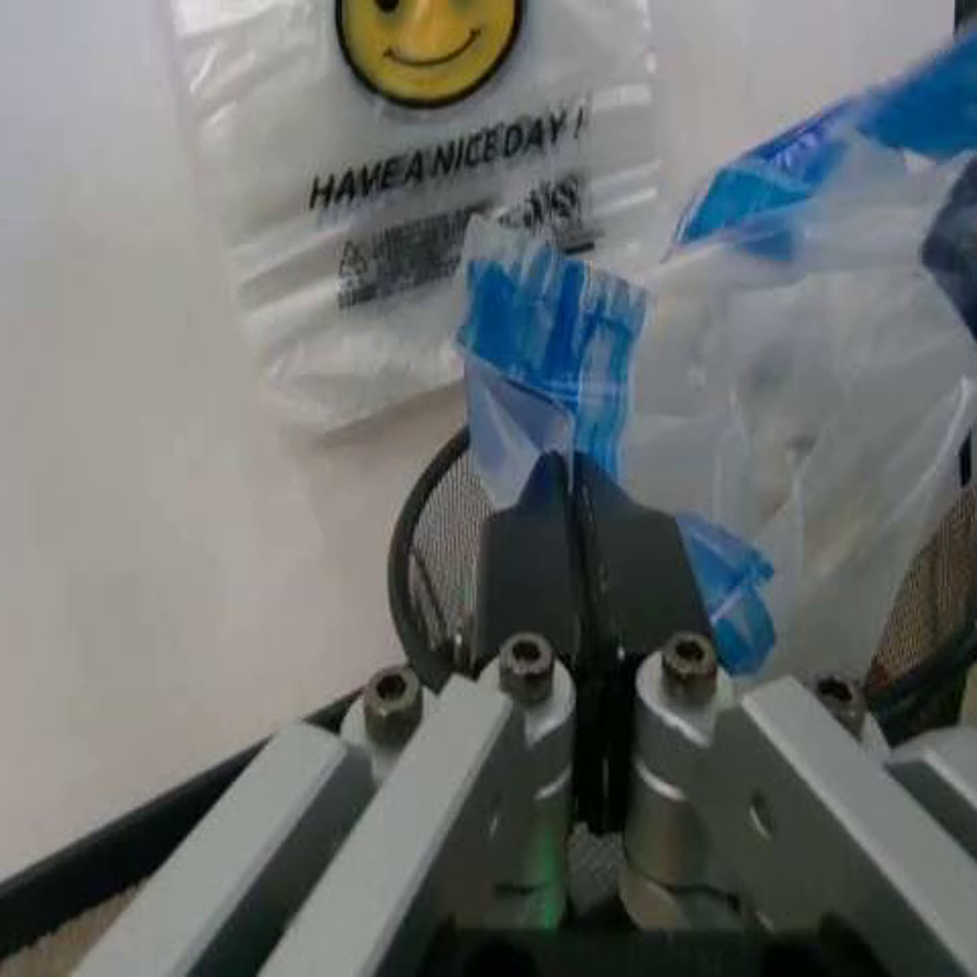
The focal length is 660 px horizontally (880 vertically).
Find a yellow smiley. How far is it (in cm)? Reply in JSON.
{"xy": [424, 51], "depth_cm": 43.5}
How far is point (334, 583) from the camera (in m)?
0.534
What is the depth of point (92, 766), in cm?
50.5
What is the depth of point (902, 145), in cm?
23.3
